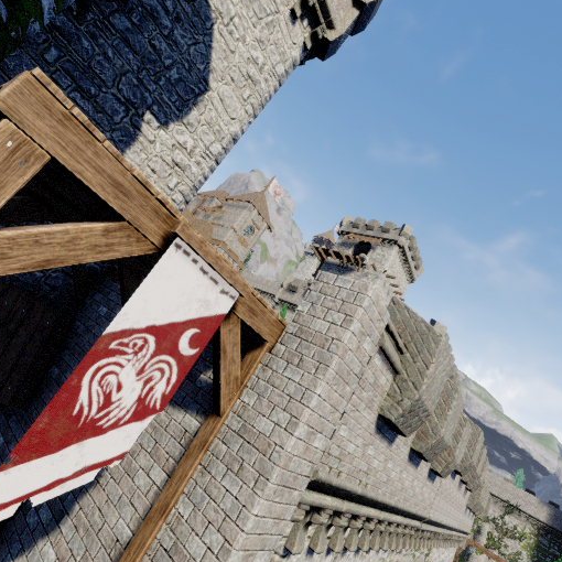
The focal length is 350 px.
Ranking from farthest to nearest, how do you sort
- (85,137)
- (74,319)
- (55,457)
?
(74,319), (55,457), (85,137)

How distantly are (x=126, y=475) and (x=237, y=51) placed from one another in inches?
412

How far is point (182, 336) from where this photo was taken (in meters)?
3.72

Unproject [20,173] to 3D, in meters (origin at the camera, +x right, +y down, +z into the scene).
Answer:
(-1.89, -0.78, 2.56)

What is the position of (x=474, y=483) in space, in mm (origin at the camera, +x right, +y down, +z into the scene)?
(9658, 10085, 17755)

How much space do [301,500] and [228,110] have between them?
380 inches

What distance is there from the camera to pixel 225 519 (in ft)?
13.6

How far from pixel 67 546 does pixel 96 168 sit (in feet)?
17.0

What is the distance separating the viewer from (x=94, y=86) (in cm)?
751

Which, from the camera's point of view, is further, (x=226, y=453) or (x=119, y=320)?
(x=226, y=453)

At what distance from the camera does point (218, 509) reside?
4257 mm

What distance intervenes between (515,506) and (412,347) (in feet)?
209

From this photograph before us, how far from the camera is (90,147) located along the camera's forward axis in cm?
283

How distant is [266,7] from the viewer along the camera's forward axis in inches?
401

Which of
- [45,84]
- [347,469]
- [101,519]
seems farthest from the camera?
[347,469]

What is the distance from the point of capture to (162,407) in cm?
375

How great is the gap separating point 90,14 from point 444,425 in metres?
11.8

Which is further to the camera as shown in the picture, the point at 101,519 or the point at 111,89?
the point at 111,89

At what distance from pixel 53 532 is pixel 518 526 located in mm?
67082

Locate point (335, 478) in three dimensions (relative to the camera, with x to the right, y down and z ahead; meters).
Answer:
(0.83, 3.00, 5.41)

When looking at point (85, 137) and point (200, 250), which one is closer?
point (85, 137)

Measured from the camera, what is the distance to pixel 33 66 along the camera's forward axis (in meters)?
6.69

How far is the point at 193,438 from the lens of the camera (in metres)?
4.95
